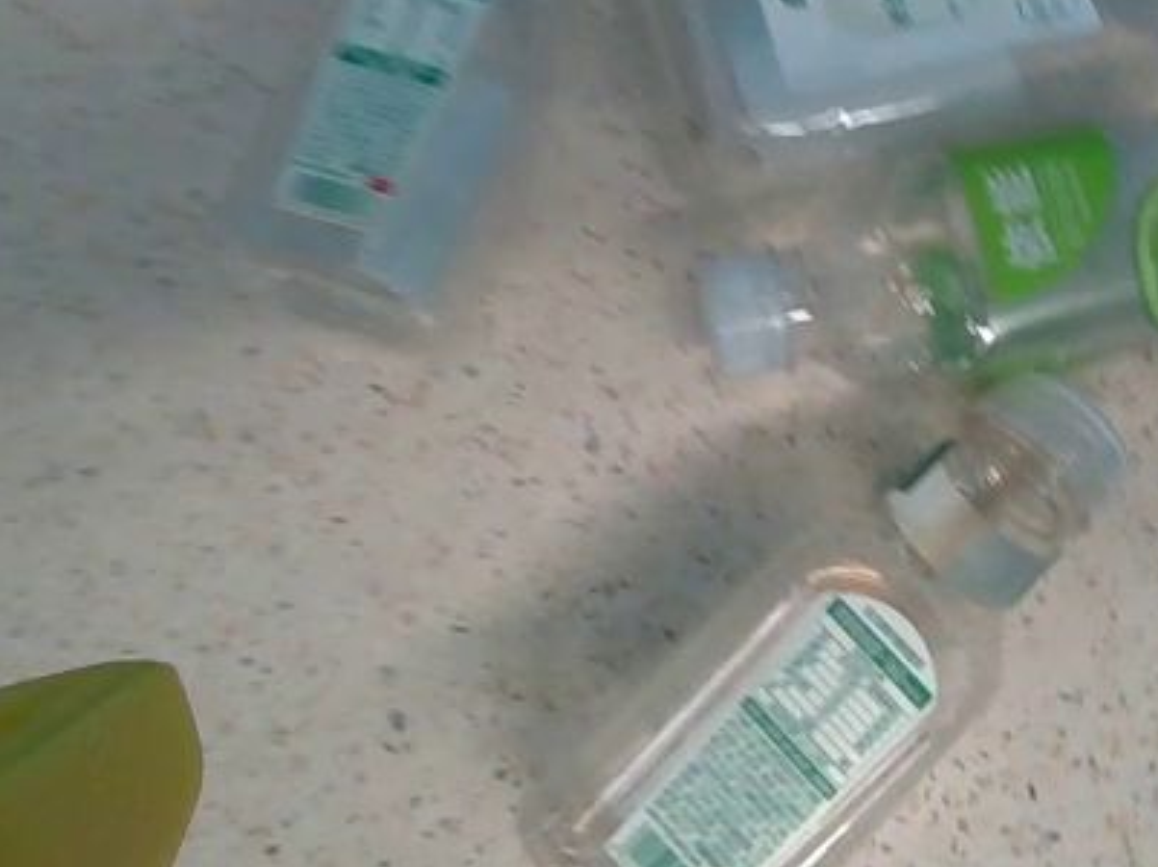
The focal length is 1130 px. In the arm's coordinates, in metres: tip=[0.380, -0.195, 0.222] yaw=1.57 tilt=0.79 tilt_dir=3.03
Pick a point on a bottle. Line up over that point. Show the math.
Bottle: at (697, 813)
Where the gripper would land: (677, 693)
Offset right in the picture ≈ 0.005 m
Offset up in the picture ≈ -0.024 m
Picture right, in the arm's axes = (cos(yaw), sin(yaw)) = (cos(1.57), sin(1.57)) = (0.001, 1.000)
Picture up, in the arm's axes = (-sin(yaw), cos(yaw)) = (-1.000, 0.001)
Move = offset right · picture right + offset up · picture up = 0.005 · (0.001, 1.000) + (-0.024) · (-1.000, 0.001) = (0.024, 0.005) m
New position = tip + move = (0.380, -0.195) + (0.024, 0.005) = (0.404, -0.190) m
Distance to move = √(0.024² + 0.005²) = 0.025 m
Lined up before the move (within 0.02 m)? 0.025 ≥ 0.02, so no
